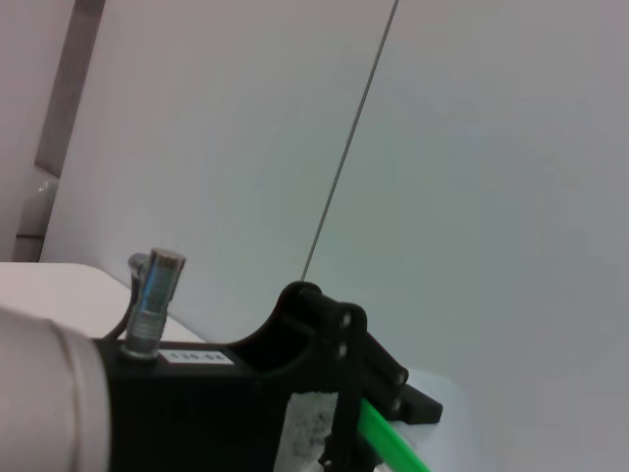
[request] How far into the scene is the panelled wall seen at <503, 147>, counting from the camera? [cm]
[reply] 46.2 centimeters
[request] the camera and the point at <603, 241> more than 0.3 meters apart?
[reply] yes
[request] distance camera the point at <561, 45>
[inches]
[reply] 17.2 inches
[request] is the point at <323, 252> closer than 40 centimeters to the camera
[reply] no
